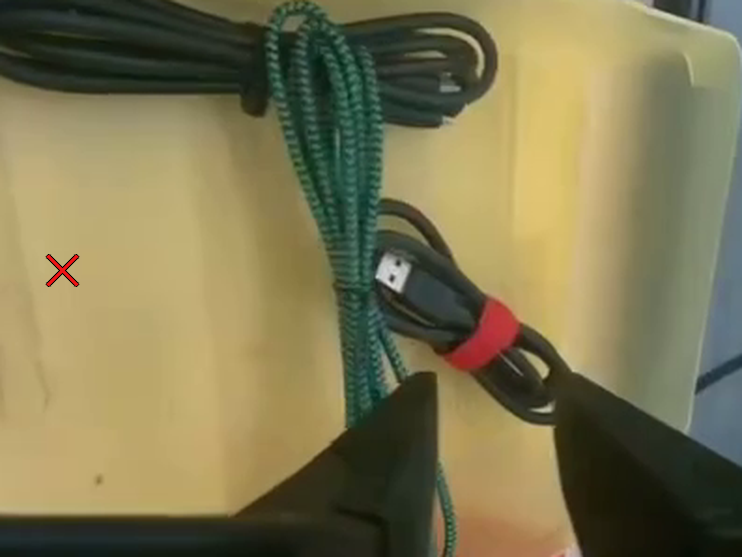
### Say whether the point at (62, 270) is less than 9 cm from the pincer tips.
nope

